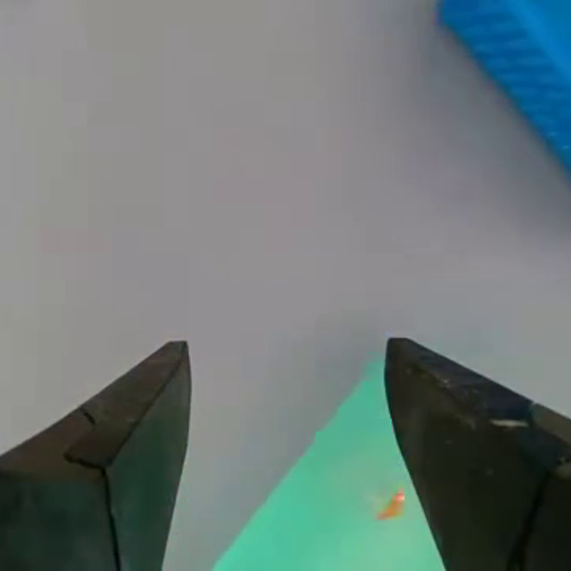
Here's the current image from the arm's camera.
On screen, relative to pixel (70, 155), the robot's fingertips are lower.
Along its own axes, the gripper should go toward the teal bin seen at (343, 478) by 0.04 meters to the right and 0.10 meters down.
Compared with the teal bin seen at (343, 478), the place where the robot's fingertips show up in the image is higher.
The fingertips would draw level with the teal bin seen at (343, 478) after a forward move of 0.09 meters.
